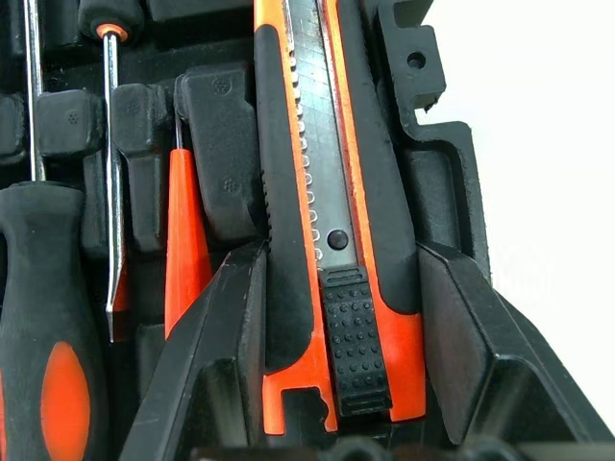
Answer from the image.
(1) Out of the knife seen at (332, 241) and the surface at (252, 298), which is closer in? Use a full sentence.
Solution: Checking the knife seen at (332, 241) against the surface at (252, 298), the one with less depth is the surface at (252, 298).
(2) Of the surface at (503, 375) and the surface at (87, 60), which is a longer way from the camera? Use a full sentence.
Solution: Ranking the surface at (503, 375) and the surface at (87, 60) by depth, the farther comes out as the surface at (87, 60).
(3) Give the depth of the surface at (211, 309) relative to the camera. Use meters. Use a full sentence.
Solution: The camera is separated from the surface at (211, 309) by 0.071 metres.
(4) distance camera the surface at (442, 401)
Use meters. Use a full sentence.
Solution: Along the camera's viewing axis, the surface at (442, 401) is 0.079 metres out.
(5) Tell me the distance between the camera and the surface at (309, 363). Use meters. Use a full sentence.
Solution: The range from the camera to the surface at (309, 363) is 0.088 metres.
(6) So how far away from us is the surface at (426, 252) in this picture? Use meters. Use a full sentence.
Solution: The depth of the surface at (426, 252) is 0.094 metres.
